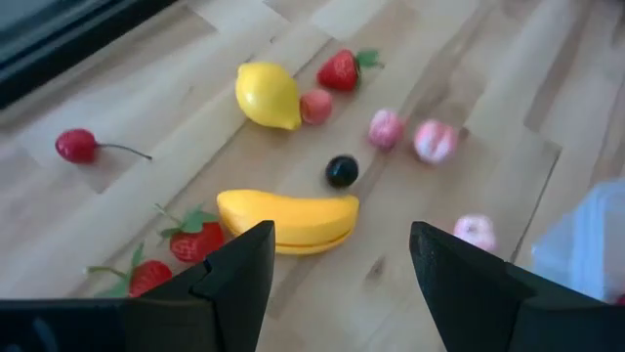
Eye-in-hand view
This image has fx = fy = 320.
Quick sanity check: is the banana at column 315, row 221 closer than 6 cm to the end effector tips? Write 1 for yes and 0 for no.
0
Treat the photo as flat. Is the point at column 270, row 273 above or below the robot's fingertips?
below
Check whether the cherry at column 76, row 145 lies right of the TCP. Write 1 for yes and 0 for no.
0
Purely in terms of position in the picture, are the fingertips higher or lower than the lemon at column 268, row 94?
lower
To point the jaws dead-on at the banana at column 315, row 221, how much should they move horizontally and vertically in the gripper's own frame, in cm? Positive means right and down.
-1.0, 3.6
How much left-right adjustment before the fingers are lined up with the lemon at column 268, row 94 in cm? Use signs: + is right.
-4.3
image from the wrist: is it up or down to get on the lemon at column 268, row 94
up
